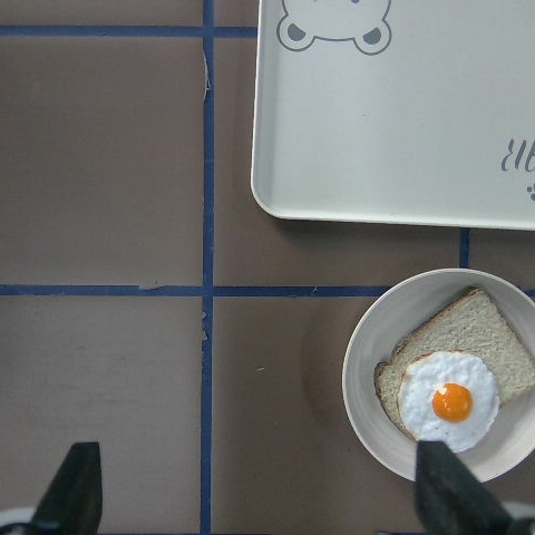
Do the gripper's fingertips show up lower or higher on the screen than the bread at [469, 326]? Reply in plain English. In the picture, the gripper's fingertips appear lower than the bread at [469, 326].
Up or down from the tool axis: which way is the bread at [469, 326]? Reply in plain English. In the gripper's own frame, pointing straight at the bread at [469, 326] requires the gripper to move down.
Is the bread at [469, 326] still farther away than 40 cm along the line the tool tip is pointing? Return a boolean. False
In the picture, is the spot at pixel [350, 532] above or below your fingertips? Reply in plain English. In the picture, the spot at pixel [350, 532] is below the fingertips.
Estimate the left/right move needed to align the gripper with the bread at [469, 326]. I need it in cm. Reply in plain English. The sideways correction needed to align the end effector with the bread at [469, 326] is 21.5 cm right.
